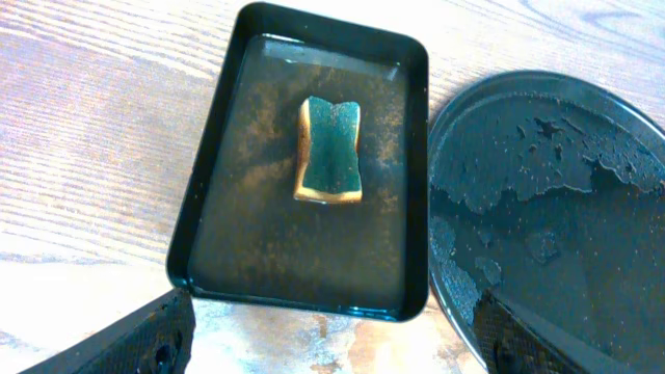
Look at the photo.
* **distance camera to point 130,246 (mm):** 257
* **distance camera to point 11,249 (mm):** 241
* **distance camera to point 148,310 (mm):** 77
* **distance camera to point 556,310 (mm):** 302
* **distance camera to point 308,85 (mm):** 335
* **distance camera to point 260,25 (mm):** 330
